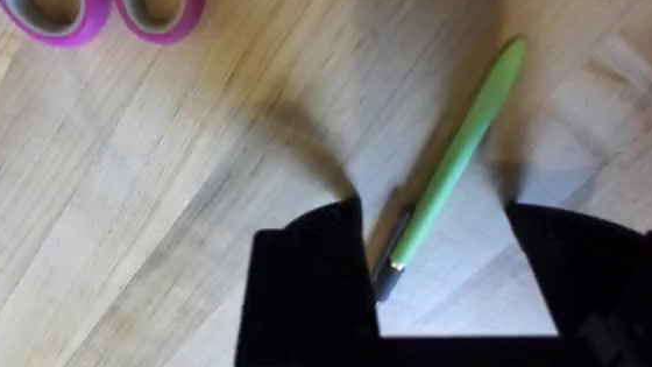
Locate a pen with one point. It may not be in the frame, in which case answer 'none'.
[463, 152]
